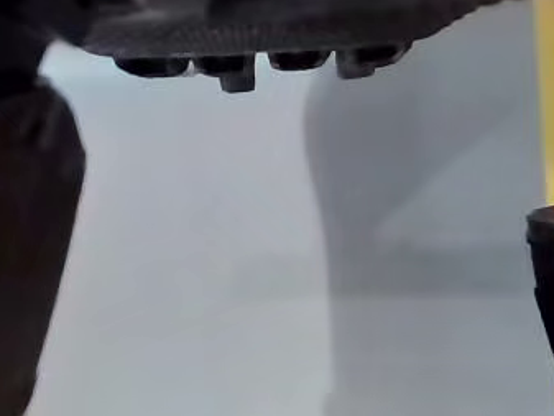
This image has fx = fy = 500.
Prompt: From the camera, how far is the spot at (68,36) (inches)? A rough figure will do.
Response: 2 in.

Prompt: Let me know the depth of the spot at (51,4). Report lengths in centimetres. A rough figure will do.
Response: 5 cm.

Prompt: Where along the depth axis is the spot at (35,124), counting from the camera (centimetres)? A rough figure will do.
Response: 5 cm.

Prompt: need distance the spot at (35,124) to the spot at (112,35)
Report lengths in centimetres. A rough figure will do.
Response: 2 cm.

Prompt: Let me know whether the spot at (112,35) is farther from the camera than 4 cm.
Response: Yes.

